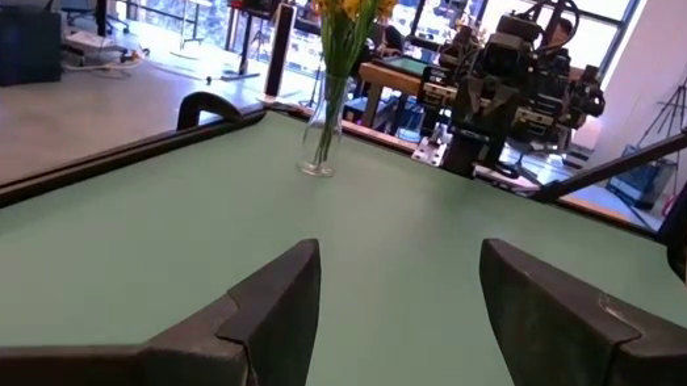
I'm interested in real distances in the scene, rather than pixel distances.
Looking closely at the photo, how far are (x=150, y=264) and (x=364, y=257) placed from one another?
0.20 metres

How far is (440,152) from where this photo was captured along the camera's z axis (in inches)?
32.73

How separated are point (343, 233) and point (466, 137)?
0.37 meters

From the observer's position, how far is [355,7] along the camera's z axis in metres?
0.50

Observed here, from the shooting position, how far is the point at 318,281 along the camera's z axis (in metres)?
0.10

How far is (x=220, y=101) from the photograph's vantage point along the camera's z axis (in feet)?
2.25

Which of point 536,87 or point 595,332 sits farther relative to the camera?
point 536,87

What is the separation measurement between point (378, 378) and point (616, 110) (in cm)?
440.8

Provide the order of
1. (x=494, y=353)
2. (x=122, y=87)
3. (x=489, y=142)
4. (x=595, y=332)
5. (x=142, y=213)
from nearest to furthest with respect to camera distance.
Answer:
(x=595, y=332) < (x=494, y=353) < (x=142, y=213) < (x=489, y=142) < (x=122, y=87)

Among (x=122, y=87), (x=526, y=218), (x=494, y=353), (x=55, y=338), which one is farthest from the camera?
(x=122, y=87)

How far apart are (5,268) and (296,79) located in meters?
3.71

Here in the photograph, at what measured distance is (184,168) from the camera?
0.52m

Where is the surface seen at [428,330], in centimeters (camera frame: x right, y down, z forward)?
(7.3, 11.7, 36.2)

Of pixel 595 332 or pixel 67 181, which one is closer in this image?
pixel 595 332

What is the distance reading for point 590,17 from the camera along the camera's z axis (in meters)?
3.90

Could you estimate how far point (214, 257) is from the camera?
0.38 metres

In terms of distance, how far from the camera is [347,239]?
18.41 inches

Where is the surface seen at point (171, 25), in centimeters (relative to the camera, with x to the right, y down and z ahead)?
(-183.2, -178.6, 455.9)

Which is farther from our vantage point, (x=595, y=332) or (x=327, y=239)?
(x=327, y=239)

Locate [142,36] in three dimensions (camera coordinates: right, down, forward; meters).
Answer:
(-2.119, -1.658, 4.524)

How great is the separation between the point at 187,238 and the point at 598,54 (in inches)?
179.80

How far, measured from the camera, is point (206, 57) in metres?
4.50

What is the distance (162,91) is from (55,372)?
3890 mm
